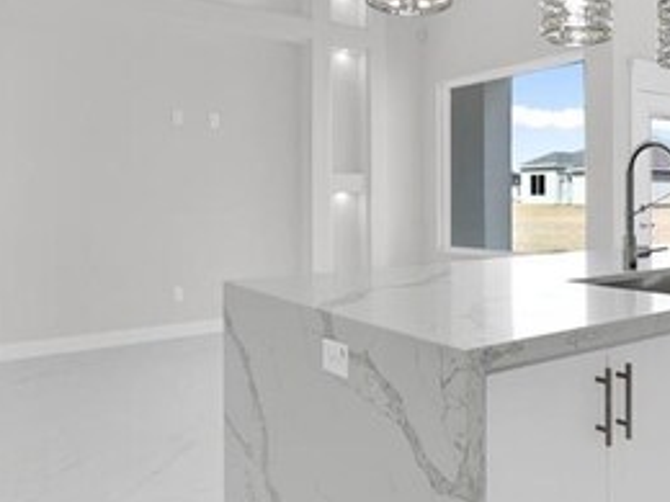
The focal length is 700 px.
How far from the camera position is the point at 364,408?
1505 millimetres

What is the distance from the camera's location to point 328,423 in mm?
1652

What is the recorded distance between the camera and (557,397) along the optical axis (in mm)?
1294

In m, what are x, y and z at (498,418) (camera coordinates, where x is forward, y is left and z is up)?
(1.22, -0.30, -0.29)

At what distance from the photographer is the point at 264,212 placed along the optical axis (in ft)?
22.4

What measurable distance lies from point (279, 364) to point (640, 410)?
35.4 inches

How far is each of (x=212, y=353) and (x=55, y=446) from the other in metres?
1.98

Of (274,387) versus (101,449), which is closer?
(274,387)

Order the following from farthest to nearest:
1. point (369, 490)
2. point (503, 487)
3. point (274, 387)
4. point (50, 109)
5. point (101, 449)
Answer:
point (50, 109) > point (101, 449) > point (274, 387) > point (369, 490) > point (503, 487)

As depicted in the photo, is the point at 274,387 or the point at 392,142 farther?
the point at 392,142

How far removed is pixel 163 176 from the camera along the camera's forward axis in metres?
6.37

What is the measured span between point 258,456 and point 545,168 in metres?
4.94

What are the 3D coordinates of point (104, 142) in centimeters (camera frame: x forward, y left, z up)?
(613, 176, 90)

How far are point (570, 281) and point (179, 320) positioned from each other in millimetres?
4941

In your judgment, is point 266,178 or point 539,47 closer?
point 539,47

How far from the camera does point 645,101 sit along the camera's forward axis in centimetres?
512

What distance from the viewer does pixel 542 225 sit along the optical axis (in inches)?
250

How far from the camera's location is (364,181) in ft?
23.4

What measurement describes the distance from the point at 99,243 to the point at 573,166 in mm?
3920

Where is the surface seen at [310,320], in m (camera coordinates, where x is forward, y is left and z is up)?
(1.71, 0.04, -0.16)

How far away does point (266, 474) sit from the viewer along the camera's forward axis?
197 centimetres

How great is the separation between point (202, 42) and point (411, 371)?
5561mm

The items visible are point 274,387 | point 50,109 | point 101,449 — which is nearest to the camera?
point 274,387
